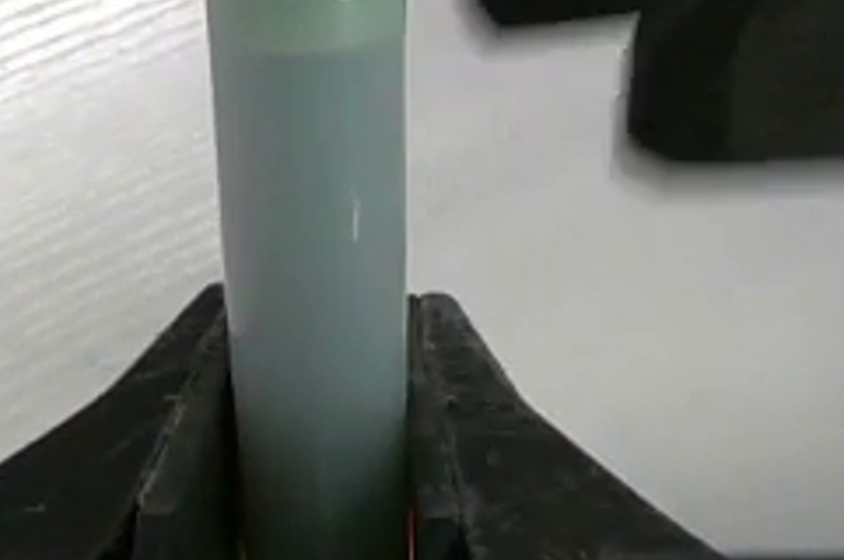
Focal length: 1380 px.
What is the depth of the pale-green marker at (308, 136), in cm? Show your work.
Physical size ≈ 1.4 cm
Edge pixels: (217, 137), (406, 135)
Apparent size = √((406 - 217)² + (137 - 135)²) = 189 px
Distance = focal length × physical size / apparent size = 1380 × 1.4 / 189 = 10.2 cm
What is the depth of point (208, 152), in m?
0.358
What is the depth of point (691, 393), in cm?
41.0
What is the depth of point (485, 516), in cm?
8.4
